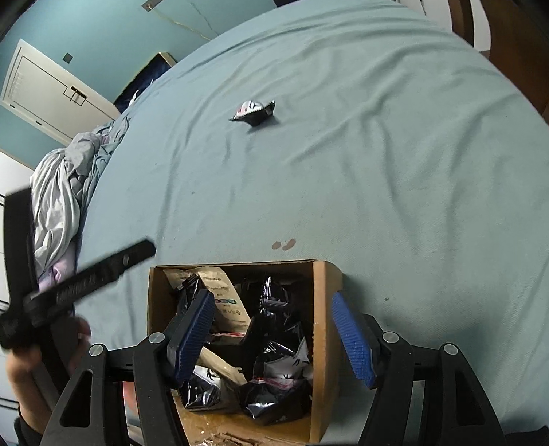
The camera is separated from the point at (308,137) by 261 mm.
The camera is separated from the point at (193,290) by 188 mm.
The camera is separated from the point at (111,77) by 1272 mm.
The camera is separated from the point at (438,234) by 161 mm.
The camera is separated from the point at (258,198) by 264 mm.
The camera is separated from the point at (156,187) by 378 mm.
